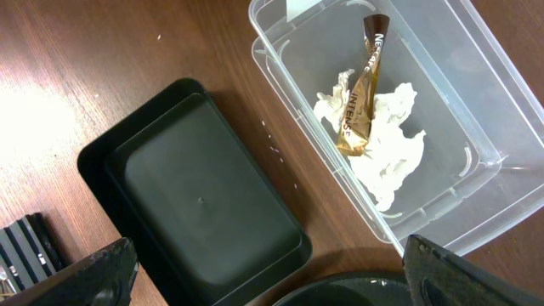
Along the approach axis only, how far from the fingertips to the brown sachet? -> 238 millimetres
